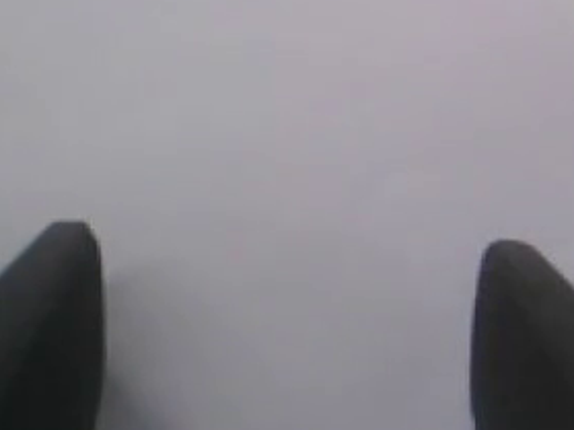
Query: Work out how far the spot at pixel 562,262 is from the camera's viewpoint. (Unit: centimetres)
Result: 14.3 cm
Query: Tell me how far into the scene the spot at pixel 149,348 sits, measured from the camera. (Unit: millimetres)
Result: 135 mm
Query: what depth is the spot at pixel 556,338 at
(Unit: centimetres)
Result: 9.6 cm
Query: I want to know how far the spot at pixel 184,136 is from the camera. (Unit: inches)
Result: 5.6 in
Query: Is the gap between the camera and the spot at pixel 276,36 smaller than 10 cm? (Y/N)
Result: N
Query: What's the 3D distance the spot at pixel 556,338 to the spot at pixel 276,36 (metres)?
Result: 0.068 m
